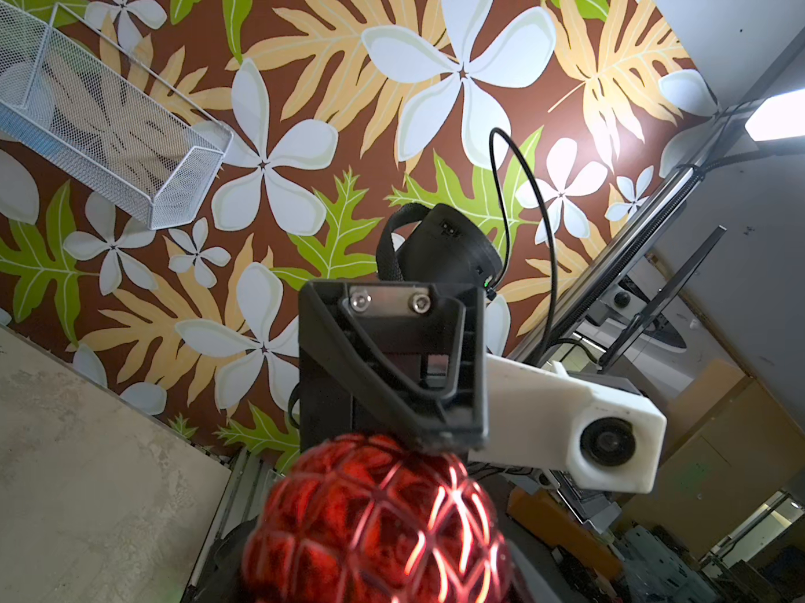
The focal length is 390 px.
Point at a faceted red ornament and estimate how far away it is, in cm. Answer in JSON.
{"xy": [375, 560], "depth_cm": 6.5}
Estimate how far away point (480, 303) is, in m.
0.13
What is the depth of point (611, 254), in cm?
64.9
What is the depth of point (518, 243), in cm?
64.5
